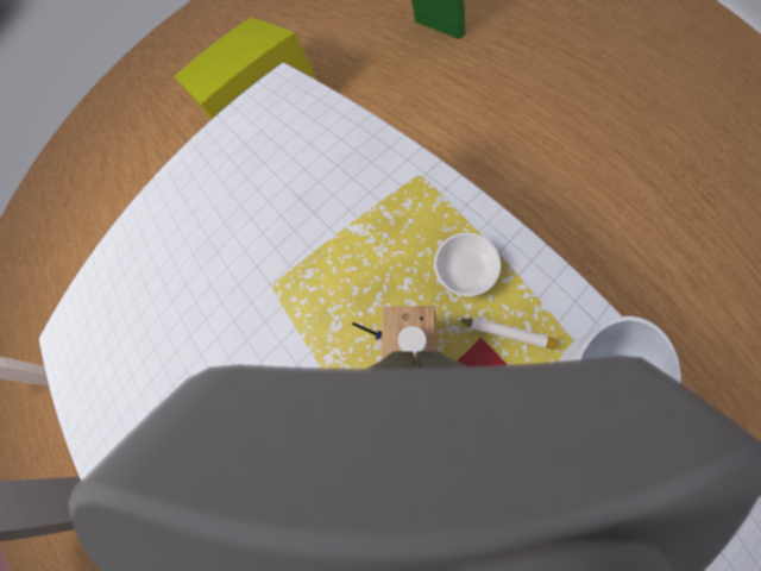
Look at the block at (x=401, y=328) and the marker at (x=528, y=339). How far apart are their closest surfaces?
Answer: about 1.0 in
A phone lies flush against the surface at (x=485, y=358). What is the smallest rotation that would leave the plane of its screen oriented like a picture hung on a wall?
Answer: about 90 deg
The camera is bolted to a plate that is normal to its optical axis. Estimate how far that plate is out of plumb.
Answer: about 70 deg
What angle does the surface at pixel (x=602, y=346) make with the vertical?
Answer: about 90 deg
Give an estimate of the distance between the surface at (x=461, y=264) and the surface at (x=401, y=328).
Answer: about 5.2 in
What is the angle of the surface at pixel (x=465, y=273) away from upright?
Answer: about 90 deg
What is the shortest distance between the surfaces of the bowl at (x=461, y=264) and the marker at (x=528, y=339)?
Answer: about 1.0 in
